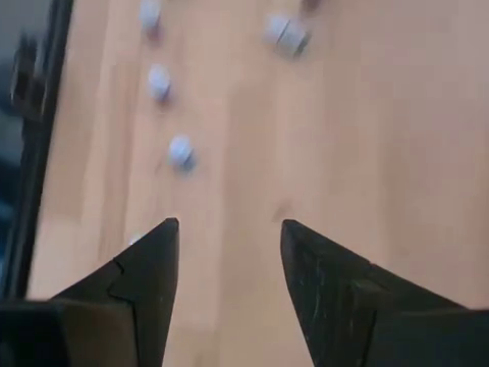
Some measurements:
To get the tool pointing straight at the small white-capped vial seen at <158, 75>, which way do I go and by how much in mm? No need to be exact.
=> Move 46 mm left and 40 mm up to align with the small white-capped vial seen at <158, 75>.
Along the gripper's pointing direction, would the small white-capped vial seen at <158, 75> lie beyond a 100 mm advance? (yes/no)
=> Yes.
